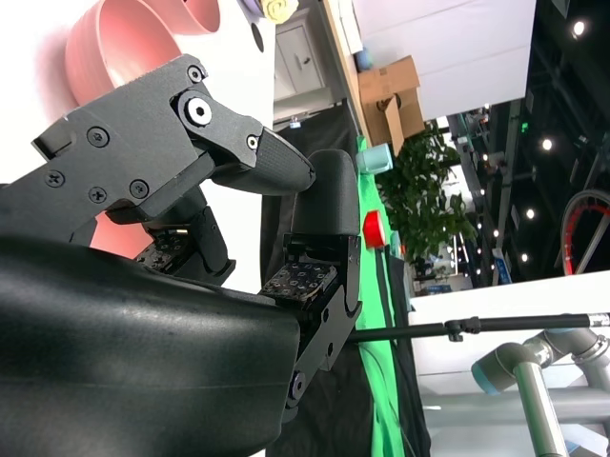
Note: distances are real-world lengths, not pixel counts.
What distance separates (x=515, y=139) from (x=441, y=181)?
137.5 centimetres

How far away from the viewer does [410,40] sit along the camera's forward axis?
2.043 m

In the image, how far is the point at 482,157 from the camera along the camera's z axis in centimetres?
485.4

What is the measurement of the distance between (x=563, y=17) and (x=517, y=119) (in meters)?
1.165

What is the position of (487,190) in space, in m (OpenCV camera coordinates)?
(2.301, -0.511, 4.781)

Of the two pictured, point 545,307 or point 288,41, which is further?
point 545,307

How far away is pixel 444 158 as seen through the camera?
3844mm

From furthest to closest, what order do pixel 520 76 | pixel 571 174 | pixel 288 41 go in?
pixel 571 174, pixel 520 76, pixel 288 41

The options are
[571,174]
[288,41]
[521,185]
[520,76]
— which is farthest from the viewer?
[521,185]

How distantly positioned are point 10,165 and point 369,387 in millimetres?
701

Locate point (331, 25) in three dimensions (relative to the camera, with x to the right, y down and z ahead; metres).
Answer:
(0.104, -0.899, 1.629)

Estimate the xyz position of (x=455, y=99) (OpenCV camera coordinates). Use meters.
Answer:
(0.898, -0.801, 2.274)

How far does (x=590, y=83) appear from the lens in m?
3.134

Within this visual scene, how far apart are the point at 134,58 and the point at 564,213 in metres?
4.640

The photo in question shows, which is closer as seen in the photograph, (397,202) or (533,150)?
(397,202)

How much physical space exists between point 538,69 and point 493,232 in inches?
77.56

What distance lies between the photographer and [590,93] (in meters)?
3.176

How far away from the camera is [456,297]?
12.330 feet

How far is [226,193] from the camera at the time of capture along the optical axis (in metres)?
0.517

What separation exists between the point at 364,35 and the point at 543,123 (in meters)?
2.986

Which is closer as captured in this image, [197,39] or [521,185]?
[197,39]

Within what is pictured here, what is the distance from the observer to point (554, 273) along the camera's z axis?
4.778 m

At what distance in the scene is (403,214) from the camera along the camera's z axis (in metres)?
3.521
